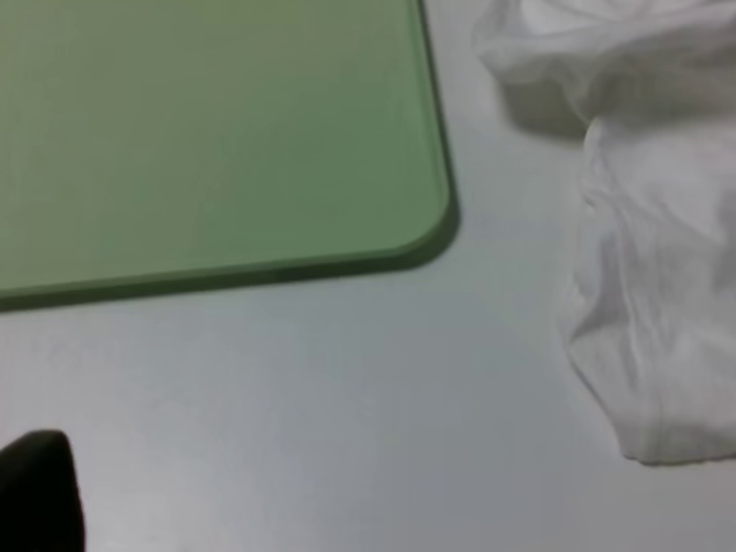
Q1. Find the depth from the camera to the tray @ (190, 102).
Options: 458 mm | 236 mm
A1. 458 mm

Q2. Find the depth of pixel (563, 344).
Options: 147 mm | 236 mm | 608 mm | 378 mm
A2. 378 mm

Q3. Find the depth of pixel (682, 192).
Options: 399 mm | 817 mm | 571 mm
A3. 399 mm

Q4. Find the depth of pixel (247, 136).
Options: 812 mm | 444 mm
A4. 444 mm

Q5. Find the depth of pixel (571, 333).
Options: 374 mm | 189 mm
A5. 374 mm

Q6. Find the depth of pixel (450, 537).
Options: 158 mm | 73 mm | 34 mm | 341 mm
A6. 341 mm

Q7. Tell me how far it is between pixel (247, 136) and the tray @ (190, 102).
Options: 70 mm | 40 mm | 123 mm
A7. 40 mm

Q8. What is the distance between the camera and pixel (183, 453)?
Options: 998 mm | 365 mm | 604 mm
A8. 365 mm

